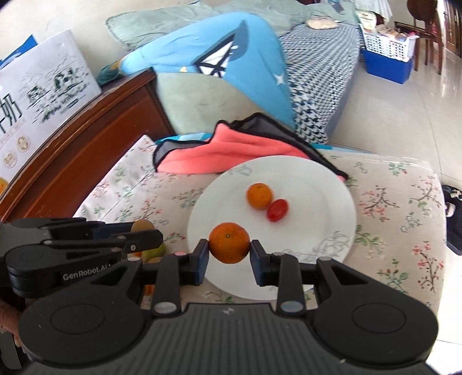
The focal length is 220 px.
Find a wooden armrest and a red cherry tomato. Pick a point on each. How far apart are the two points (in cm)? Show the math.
Wooden armrest: at (95, 138), depth ≈ 36.8 cm
Red cherry tomato: at (277, 209), depth ≈ 24.2 cm
Offset in the image plane ≈ 35.0 cm
Depth offset = 36.8 - 24.2 = 12.6 cm
Straight-line distance = √(offset in the image plane² + depth offset²) = √(35.0² + 12.6²) = 37.2 cm
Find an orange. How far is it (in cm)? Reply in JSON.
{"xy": [229, 242], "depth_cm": 13.6}
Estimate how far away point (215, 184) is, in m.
0.31
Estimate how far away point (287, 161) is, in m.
0.30
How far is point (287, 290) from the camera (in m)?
0.07
